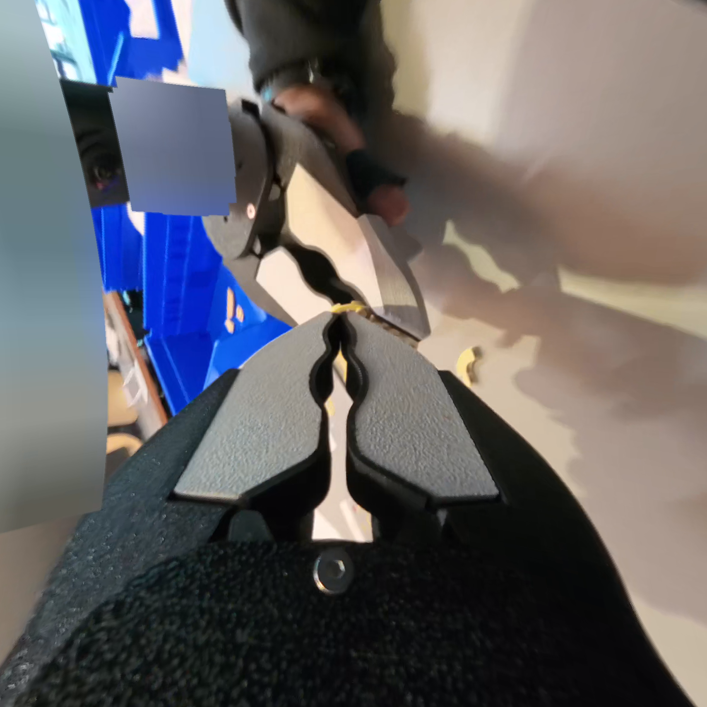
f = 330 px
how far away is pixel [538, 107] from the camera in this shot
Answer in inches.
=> 6.6 inches
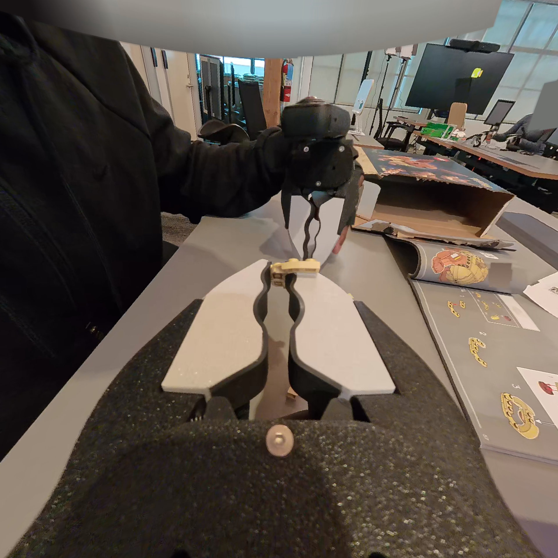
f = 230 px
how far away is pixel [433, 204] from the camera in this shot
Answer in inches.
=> 21.3 inches
